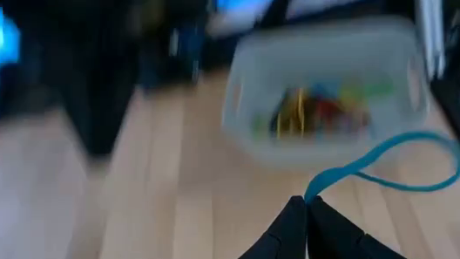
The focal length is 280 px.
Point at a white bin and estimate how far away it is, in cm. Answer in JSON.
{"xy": [365, 49], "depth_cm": 33.5}
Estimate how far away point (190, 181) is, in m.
0.354
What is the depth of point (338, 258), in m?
0.063
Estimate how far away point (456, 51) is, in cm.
45.4
